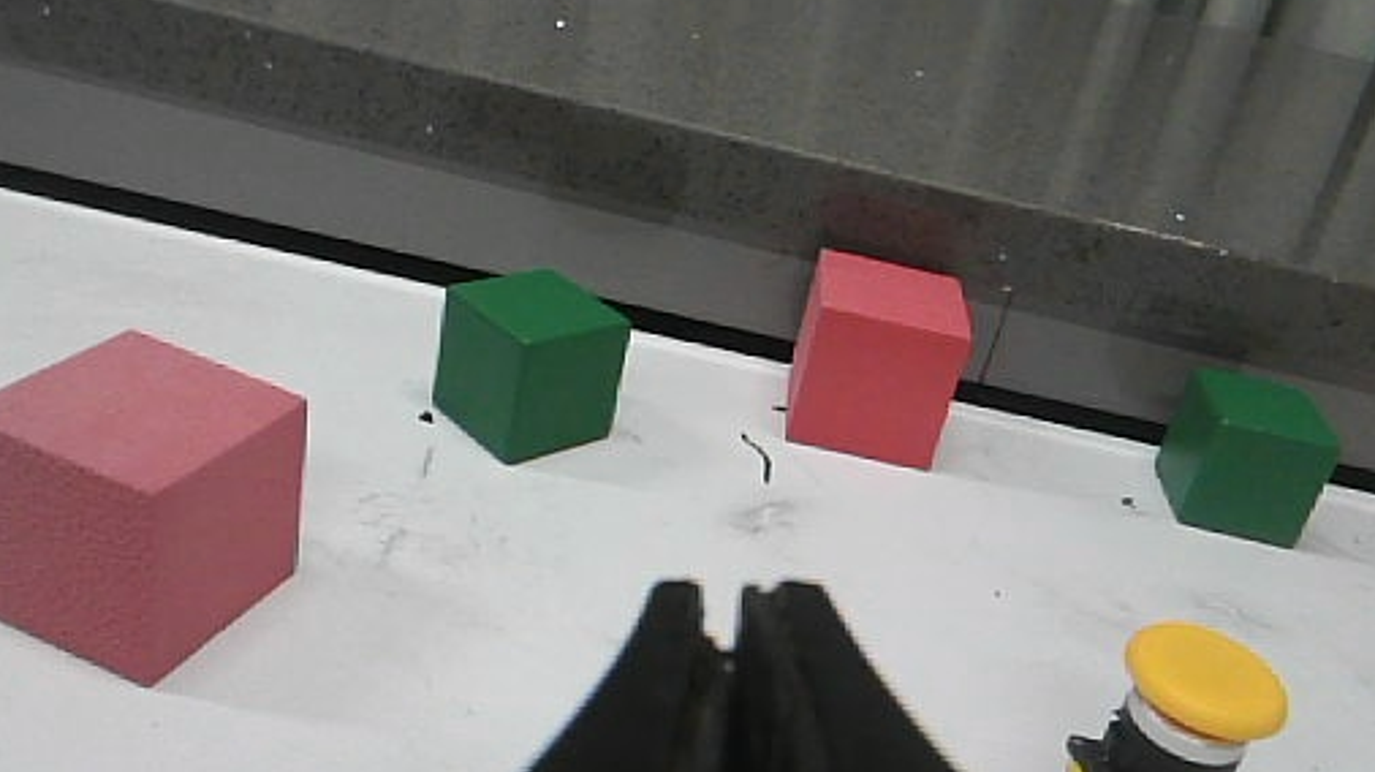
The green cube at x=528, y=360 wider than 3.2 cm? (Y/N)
Y.
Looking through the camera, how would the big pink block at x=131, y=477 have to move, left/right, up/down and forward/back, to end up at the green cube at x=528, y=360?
7.1 cm right; 2.9 cm up; 13.0 cm forward.
